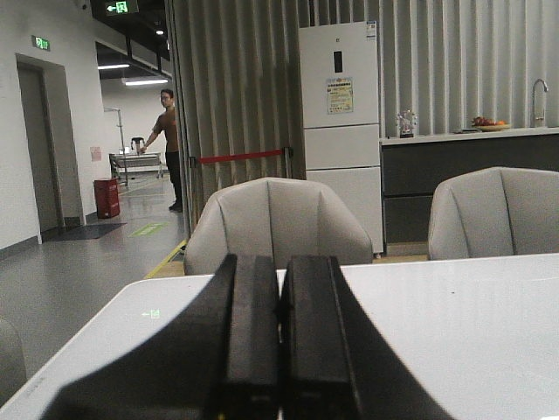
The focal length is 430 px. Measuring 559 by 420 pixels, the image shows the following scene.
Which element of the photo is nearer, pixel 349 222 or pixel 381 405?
pixel 381 405

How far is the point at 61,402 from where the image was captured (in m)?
0.061

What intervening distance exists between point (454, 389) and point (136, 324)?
0.494m

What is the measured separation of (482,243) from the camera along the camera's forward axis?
1.083m

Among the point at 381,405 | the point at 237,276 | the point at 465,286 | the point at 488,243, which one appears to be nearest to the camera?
the point at 381,405

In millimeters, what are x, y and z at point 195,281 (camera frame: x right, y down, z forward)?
(-181, 192, 911)

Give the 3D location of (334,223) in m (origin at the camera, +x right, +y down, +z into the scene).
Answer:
(0.145, 0.089, 1.155)

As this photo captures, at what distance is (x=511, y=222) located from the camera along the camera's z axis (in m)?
1.106

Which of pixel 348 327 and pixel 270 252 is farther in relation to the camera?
pixel 270 252

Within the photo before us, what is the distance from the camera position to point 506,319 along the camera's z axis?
630 millimetres

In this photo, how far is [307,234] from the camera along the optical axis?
3.903ft

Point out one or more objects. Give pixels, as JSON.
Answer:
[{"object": "person", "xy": [169, 144]}]

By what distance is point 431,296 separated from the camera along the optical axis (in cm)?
74.3

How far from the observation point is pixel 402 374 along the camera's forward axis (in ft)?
0.239

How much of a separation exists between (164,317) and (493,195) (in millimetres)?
866

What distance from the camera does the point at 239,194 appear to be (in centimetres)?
121.6

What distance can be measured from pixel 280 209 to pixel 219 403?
1.147 m

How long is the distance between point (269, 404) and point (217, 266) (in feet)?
3.500
